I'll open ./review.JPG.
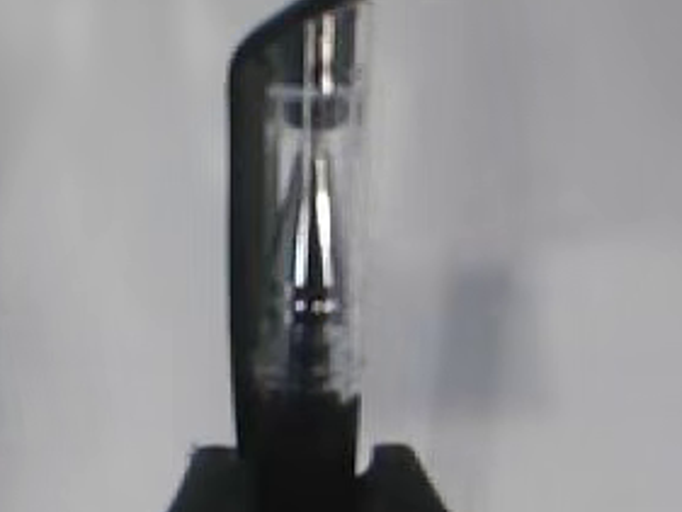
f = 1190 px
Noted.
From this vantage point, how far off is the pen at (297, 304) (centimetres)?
approx. 11.1 centimeters
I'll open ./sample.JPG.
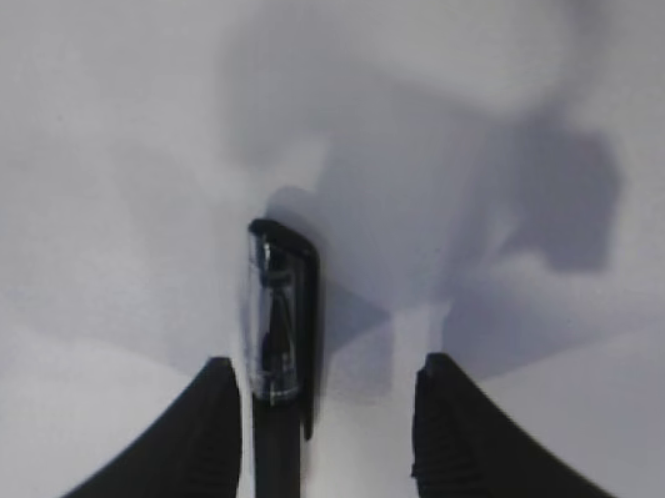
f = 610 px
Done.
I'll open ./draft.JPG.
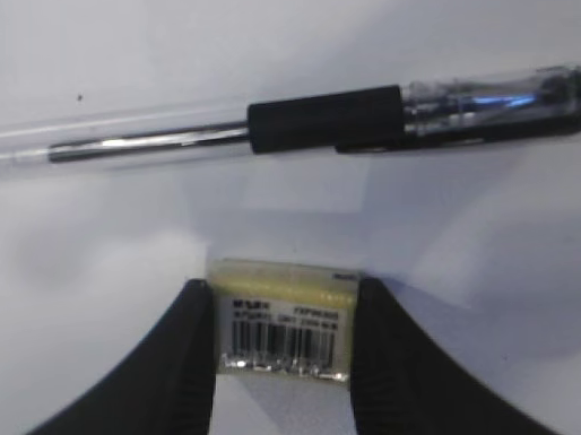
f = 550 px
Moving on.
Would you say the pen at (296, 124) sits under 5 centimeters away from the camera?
no
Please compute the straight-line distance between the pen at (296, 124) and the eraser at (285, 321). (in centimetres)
approx. 3.8 centimeters
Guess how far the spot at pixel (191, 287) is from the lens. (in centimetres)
approx. 11.3 centimeters
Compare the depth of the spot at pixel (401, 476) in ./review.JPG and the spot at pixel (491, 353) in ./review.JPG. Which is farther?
the spot at pixel (491, 353) in ./review.JPG
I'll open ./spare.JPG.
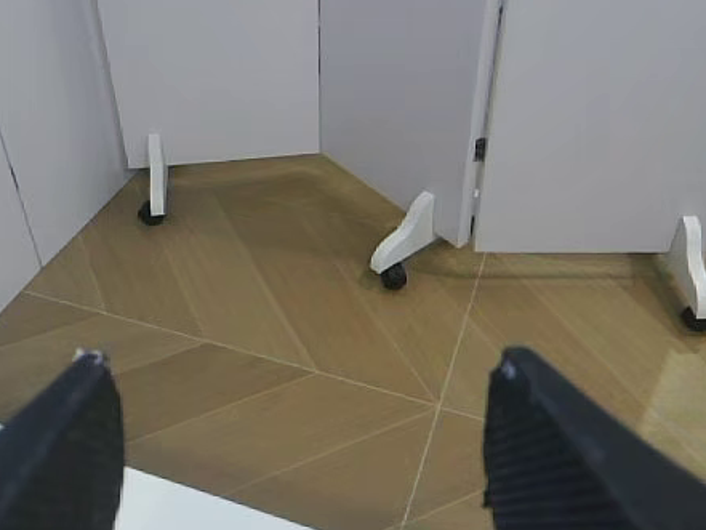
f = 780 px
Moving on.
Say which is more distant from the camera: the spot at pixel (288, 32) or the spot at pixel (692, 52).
the spot at pixel (288, 32)
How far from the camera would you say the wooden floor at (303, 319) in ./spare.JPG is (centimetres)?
approx. 133.7 centimeters
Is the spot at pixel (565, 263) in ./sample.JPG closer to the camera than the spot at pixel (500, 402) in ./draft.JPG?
no
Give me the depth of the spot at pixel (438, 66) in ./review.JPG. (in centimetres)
approx. 17.3 centimeters
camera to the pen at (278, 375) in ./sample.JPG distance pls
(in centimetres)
approx. 12.3 centimeters
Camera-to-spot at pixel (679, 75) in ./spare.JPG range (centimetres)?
approx. 117.2 centimeters
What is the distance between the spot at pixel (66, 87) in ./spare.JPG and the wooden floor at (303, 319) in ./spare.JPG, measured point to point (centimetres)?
approx. 59.1 centimeters
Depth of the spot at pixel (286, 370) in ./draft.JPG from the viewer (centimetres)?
approx. 11.3 centimeters
